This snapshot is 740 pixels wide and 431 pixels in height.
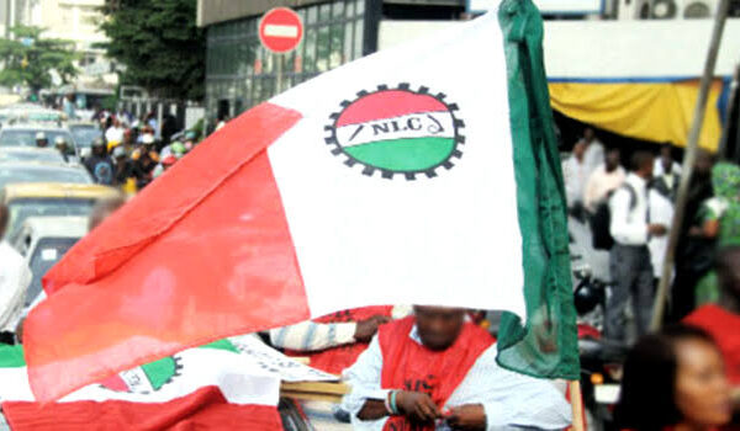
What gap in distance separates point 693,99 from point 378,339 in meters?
9.72

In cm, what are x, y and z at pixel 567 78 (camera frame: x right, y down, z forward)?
(248, -172, 1480)

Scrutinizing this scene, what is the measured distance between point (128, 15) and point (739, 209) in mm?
35490

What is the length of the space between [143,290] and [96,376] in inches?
14.2

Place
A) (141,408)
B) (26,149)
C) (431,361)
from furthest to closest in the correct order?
(26,149)
(141,408)
(431,361)

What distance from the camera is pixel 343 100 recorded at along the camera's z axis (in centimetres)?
452

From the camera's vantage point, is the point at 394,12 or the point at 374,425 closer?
the point at 374,425

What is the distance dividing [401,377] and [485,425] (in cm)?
37

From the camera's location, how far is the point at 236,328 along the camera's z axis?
4148mm

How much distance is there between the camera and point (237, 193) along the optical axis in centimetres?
441

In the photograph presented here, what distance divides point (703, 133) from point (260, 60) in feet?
52.3

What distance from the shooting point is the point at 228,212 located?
4.37 m

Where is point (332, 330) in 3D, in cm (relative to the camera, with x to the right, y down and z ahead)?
(-21, 65, 669)

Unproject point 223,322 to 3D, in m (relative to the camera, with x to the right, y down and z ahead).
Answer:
(-0.51, 0.37, 4.15)

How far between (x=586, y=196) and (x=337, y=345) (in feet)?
20.4

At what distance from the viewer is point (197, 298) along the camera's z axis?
13.6 feet

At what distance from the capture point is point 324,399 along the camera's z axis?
516 centimetres

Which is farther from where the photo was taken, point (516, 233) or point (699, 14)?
point (699, 14)

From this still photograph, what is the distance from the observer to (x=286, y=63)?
24219 mm

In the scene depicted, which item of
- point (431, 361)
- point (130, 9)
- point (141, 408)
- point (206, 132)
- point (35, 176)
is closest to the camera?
point (431, 361)

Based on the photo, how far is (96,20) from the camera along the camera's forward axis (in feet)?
164

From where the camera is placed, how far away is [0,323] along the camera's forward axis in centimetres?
680

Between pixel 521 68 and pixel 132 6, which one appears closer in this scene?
pixel 521 68
